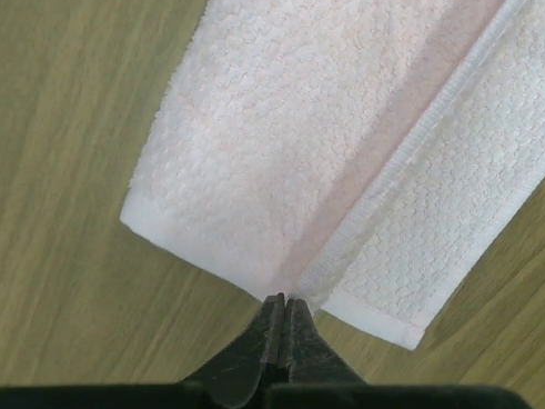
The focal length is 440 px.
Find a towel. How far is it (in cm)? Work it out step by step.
Pixel: (351, 135)
Edge pixels: (202, 18), (537, 181)
Apparent size = √((537 - 202)² + (181 - 18)²) = 373 px
True size ≈ 14.1 cm
Depth = focal length · true size / apparent size = 440 · 14.1 / 373 = 16.6 cm
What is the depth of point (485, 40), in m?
0.150
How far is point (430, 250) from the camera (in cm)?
18.3
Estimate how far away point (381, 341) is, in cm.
20.4
